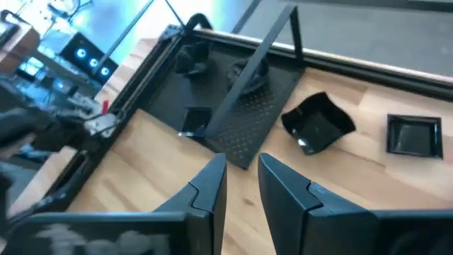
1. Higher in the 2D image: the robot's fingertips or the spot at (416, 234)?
the robot's fingertips
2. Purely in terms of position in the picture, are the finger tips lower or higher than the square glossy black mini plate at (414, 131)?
lower
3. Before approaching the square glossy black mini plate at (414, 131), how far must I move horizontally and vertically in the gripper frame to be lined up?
right by 26.0 cm, then down by 6.7 cm
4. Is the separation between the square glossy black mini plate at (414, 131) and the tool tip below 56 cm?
yes
